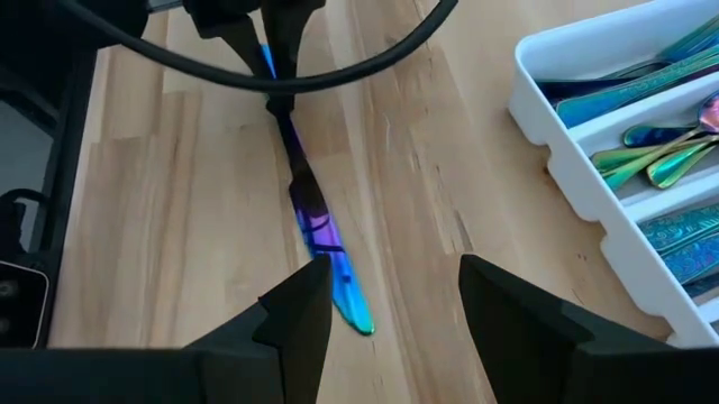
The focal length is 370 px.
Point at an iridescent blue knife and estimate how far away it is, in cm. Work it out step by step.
Location: (318, 226)
Opposite edges: (302, 232), (334, 220)
Span in the image = sqrt((334 - 302)**2 + (232 - 220)**2) = 34 px
Actual span ~ 2.1 cm
Depth = focal length * actual span / span in the image = 370 * 2.1 / 34 = 22.9 cm
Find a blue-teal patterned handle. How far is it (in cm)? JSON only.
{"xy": [578, 110], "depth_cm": 23.8}
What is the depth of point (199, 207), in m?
0.23
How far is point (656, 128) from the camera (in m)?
0.24
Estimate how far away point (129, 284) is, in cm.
21.2
